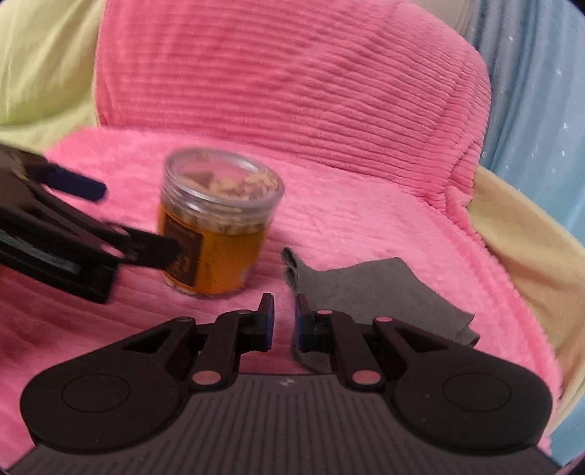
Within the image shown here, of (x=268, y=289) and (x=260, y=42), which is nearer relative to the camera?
(x=268, y=289)

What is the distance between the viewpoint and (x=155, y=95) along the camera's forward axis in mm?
400

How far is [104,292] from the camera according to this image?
8.8cm

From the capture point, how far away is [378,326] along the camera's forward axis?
0.083 metres

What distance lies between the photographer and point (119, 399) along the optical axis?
4.2cm

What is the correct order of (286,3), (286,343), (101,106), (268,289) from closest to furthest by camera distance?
(286,343) → (268,289) → (286,3) → (101,106)

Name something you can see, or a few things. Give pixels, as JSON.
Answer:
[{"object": "grey cloth", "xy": [373, 289]}]

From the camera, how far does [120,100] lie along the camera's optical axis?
391mm

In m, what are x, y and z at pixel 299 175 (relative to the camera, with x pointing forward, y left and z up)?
(0.465, -0.017, 0.106)

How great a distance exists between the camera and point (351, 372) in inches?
2.30

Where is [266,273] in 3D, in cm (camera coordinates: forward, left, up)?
(23.6, 2.0, -3.1)

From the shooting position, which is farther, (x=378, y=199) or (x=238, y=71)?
(x=378, y=199)

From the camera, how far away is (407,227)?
0.436 metres

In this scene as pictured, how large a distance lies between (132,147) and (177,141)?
83 millimetres

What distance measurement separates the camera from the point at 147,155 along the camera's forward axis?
0.370 metres

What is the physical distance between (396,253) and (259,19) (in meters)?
0.433

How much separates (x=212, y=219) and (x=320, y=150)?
0.415 metres

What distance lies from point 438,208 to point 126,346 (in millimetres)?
629
